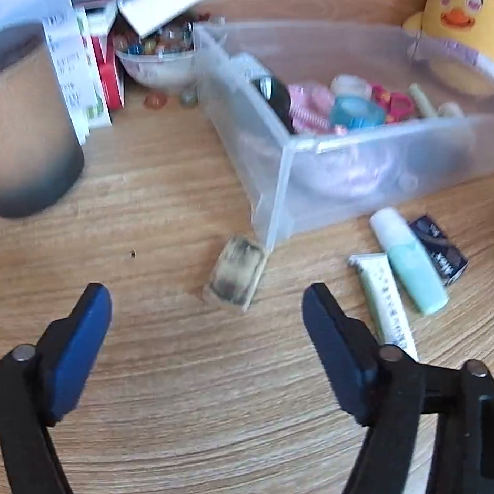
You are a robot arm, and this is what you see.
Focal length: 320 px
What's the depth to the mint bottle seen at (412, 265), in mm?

154 mm

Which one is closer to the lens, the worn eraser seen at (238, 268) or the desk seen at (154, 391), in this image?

the desk

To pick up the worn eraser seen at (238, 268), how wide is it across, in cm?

2.4 cm

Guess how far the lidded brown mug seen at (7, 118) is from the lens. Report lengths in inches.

5.9 in

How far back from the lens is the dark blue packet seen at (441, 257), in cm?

16.1 cm

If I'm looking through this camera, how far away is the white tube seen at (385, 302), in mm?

142 mm

